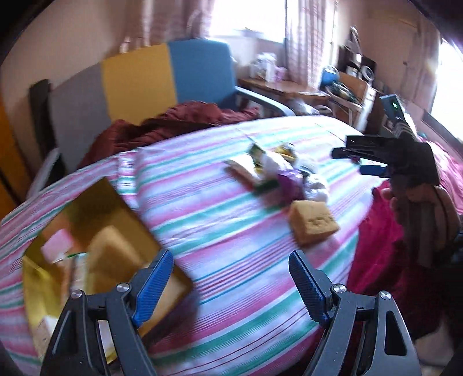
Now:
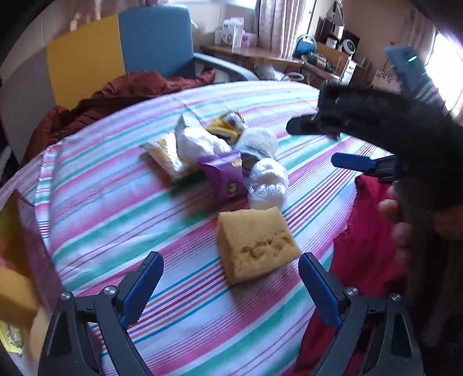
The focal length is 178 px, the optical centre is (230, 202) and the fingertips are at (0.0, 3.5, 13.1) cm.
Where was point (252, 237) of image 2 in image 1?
[313, 214]
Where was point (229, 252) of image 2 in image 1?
[301, 222]
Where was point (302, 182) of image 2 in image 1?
[337, 189]
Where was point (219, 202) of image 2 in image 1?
[289, 199]
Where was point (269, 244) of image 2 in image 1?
[322, 219]
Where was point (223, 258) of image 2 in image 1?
[296, 229]
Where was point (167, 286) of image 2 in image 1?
[260, 247]
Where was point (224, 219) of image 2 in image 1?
[297, 204]
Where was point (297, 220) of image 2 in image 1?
[335, 213]
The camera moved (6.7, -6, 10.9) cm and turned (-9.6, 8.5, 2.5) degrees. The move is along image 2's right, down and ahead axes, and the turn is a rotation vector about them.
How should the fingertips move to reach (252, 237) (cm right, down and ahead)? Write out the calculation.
Same point in image 1: (313, 214)
Lens distortion: small
With the camera's turn undone = (313, 214) rotated by (9.6, -8.5, -2.5) degrees = (283, 181)
Parallax in y = 181 - 237 = -56 px
Pixels from centre = 181 - 202 = -21 px
Depth = (focal length * move down - pixels from centre * move ahead) / parallax = (178 * (-6) - (-21) * 10.9) / (-56) = (-1068 - (-228.9)) / (-56) = -839.1 / (-56) = 15.0 cm
Right of the camera = (x - centre x) * depth / focal length = (252 - 230) * 15.0 / 178 = 1.9 cm
Down from the camera = (y - centre y) * depth / focal length = (237 - 202) * 15.0 / 178 = 2.9 cm
Offset = (right, down, depth) - fingertips = (1.9, 2.9, 15.0) - (0.0, 3.5, 13.1) = (1.9, -0.6, 1.9) cm
Between the fingers? no
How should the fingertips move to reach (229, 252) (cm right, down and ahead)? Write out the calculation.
Same point in image 1: (301, 222)
Lens distortion: small
With the camera's turn undone = (301, 222) rotated by (9.6, -8.5, -2.5) degrees = (272, 189)
Parallax in y = 189 - 252 = -63 px
Pixels from centre = 189 - 202 = -13 px
Depth = (focal length * move down - pixels from centre * move ahead) / parallax = (178 * (-6) - (-13) * 10.9) / (-63) = (-1068 - (-141.7)) / (-63) = -926.3 / (-63) = 14.7 cm
Right of the camera ~ -0.1 cm
Down from the camera ~ 4.3 cm
Offset = (right, down, depth) - fingertips = (-0.1, 4.3, 14.7) - (0.0, 3.5, 13.1) = (-0.1, 0.8, 1.6) cm
Between the fingers? maybe
